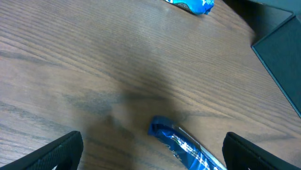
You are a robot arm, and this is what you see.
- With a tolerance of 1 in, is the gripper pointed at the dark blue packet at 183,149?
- no
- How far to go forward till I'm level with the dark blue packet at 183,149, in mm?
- about 53 mm
